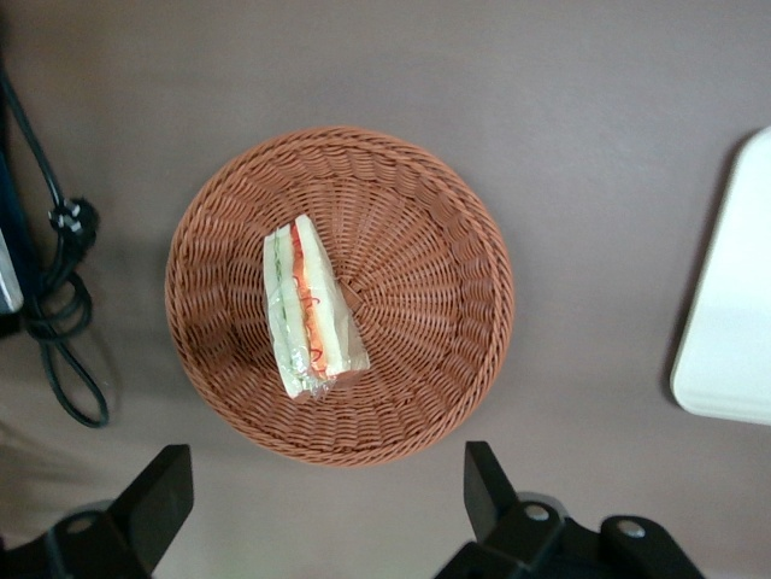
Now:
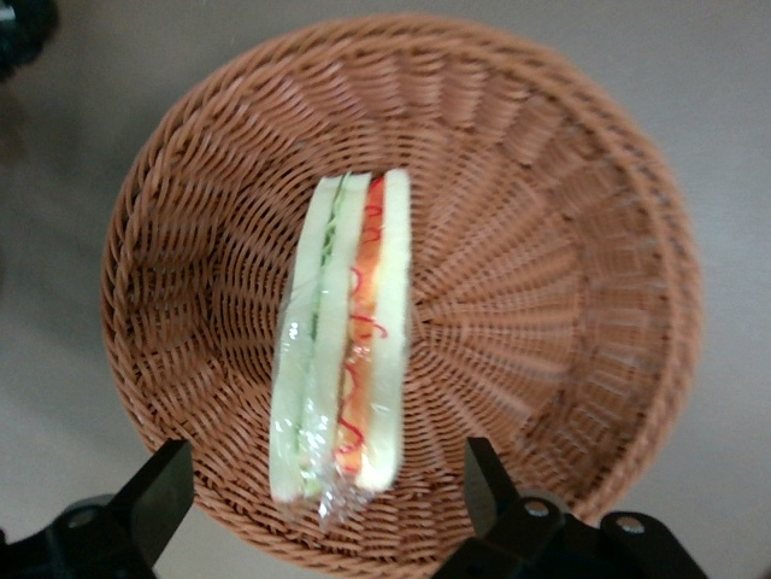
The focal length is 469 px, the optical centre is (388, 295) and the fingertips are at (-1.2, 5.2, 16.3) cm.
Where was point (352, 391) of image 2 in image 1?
[311, 333]
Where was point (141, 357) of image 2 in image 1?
[211, 377]
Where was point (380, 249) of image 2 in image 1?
[303, 260]
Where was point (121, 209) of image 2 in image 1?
[169, 298]
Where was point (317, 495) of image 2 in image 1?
[309, 387]
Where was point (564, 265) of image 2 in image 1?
[440, 252]
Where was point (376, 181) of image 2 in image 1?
[292, 226]
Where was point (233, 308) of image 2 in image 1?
[251, 332]
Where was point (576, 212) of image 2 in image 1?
[443, 224]
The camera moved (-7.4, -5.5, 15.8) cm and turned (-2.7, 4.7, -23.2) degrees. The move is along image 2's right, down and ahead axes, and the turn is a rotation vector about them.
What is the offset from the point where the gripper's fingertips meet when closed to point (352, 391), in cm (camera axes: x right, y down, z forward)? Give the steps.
Same point in image 1: (311, 333)
Lens distortion: small
With the camera's turn undone = (311, 333) rotated by (2.7, -4.7, 23.2) degrees = (267, 270)
Shift in y = 270 - 391 = -121 px
Pixels from centre = 270 - 295 = -25 px
Depth = (focal length × move down - pixels from centre × move ahead) / shift = (469 × (-5.5) - (-25) × 15.8) / (-121) = (-2579.5 - (-395)) / (-121) = -2184.5 / (-121) = 18.1 cm
Right of the camera = (x - centre x) × depth / focal length = (352 - 388) × 18.1 / 469 = -1.4 cm
Down from the camera = (y - centre y) × depth / focal length = (391 - 295) × 18.1 / 469 = 3.7 cm
Offset = (right, down, depth) - fingertips = (-1.4, 3.7, 18.1) - (-1.2, 5.2, 16.3) = (-0.2, -1.5, 1.8) cm
Would closing now pinch that exact spot? no
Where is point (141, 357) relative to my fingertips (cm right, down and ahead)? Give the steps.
Same point in image 1: (211, 377)
Lens distortion: small
With the camera's turn undone = (211, 377) rotated by (2.7, -4.7, 23.2) degrees = (153, 271)
Shift in y = 271 - 357 = -86 px
Pixels from centre = 271 - 295 = -24 px
Depth = (focal length × move down - pixels from centre × move ahead) / shift = (469 × (-5.5) - (-24) × 15.8) / (-86) = (-2579.5 - (-379.2)) / (-86) = -2200.3 / (-86) = 25.6 cm
Right of the camera = (x - centre x) × depth / focal length = (141 - 388) × 25.6 / 469 = -13.5 cm
Down from the camera = (y - centre y) × depth / focal length = (357 - 295) × 25.6 / 469 = 3.4 cm
Offset = (right, down, depth) - fingertips = (-13.5, 3.4, 25.6) - (-1.2, 5.2, 16.3) = (-12.3, -1.8, 9.3) cm
Would closing now pinch that exact spot? no
